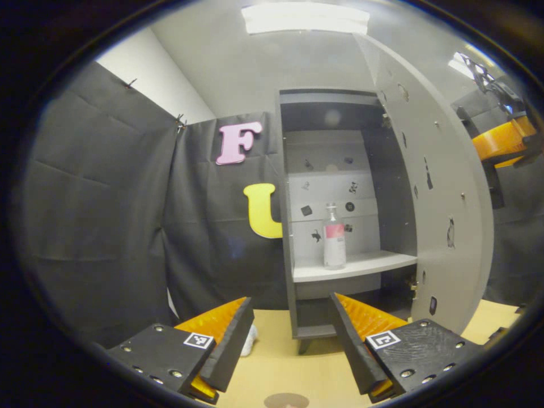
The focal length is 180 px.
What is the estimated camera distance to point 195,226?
98.7cm

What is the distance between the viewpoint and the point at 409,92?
285 mm

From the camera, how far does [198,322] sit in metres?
0.093

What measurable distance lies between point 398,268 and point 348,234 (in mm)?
266

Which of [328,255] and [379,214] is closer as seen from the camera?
[328,255]

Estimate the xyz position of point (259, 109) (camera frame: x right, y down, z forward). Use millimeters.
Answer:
(-251, -1782, 2627)

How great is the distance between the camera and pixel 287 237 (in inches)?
16.66

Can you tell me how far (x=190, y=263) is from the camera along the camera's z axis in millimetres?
951

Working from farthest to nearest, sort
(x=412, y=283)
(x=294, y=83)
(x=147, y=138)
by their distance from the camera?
(x=294, y=83), (x=147, y=138), (x=412, y=283)

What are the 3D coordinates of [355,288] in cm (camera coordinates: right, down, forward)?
(33.4, 39.7, 61.6)

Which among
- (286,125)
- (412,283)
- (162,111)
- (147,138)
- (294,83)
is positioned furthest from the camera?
(294,83)

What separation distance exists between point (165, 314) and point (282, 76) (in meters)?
3.018

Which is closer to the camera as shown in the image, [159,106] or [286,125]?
[286,125]

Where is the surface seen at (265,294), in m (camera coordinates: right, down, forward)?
(-0.049, 0.576, 0.898)

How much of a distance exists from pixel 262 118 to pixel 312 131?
55.3 cm

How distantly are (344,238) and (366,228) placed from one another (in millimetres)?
282

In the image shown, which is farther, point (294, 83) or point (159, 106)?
point (294, 83)

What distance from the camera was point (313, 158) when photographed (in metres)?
0.777

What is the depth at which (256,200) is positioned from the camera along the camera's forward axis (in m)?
0.983

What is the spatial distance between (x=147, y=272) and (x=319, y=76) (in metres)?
2.892

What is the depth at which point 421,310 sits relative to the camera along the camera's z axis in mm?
276

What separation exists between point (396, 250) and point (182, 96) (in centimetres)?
271.5

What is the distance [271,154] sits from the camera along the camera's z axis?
1.067 meters
